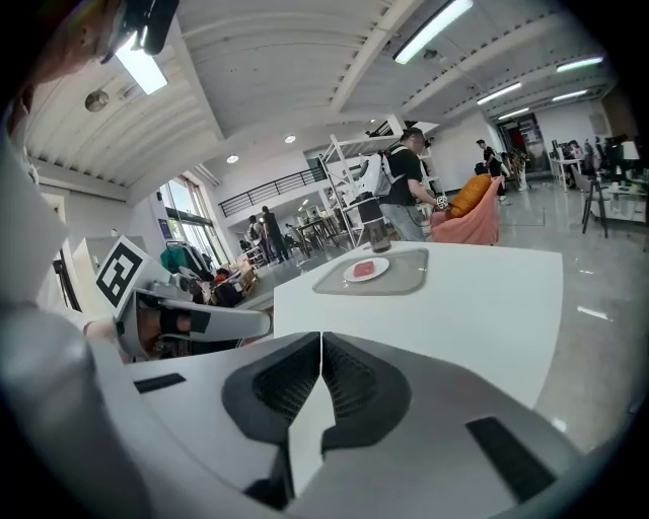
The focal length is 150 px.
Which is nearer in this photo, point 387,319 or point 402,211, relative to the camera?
point 387,319

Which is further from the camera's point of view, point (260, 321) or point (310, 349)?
point (260, 321)

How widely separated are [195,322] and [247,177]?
4541 mm

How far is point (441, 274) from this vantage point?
296 millimetres

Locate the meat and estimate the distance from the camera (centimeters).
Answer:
(367, 270), 46.7 centimeters

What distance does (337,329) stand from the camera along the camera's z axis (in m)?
0.281

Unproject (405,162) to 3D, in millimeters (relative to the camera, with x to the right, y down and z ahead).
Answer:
(706, -838, 1137)

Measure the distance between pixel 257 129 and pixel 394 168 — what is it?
229.1 centimetres

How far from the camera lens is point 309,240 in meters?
4.079

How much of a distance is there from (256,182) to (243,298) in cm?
295.2

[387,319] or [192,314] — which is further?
[387,319]

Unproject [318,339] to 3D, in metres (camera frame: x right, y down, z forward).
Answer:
(-0.004, 0.057, 0.100)

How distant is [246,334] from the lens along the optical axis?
0.134 metres

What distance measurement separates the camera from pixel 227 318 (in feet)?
0.412

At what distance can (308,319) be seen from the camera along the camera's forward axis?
1.166ft

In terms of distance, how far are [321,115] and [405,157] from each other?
212.8 centimetres

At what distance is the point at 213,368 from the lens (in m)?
0.050

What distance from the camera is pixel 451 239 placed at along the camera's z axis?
1240 mm
